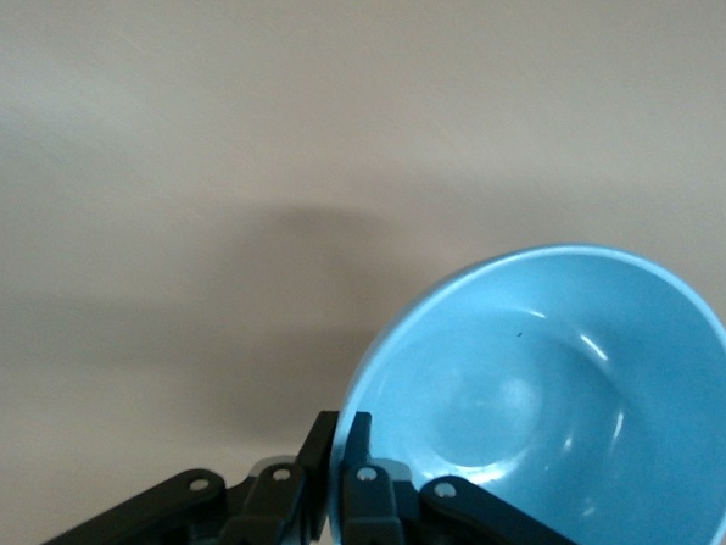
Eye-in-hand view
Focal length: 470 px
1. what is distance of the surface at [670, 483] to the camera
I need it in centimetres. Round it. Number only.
17
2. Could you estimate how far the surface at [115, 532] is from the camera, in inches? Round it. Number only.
4
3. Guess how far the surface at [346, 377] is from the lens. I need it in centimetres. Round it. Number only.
26
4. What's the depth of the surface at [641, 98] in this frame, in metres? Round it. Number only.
0.25
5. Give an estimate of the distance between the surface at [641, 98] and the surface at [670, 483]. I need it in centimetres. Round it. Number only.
20
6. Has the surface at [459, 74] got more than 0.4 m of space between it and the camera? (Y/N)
N
